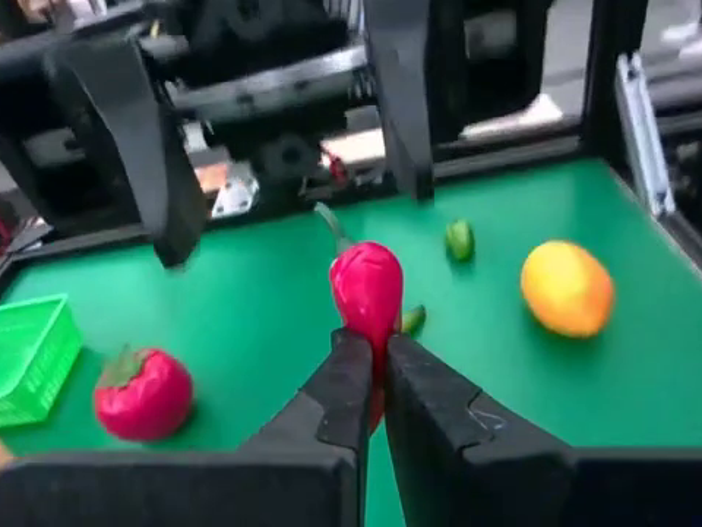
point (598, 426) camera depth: 30.1 cm.
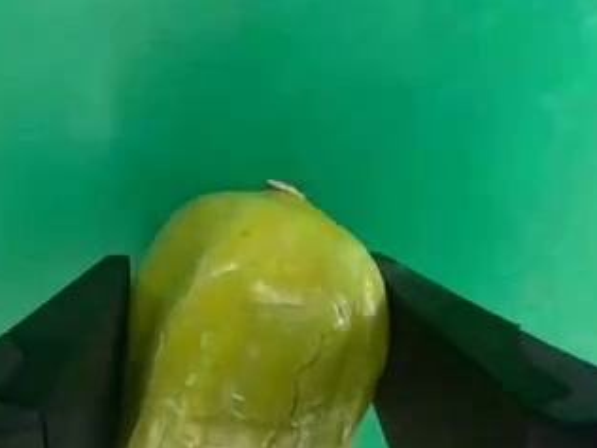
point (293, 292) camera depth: 8.2 cm.
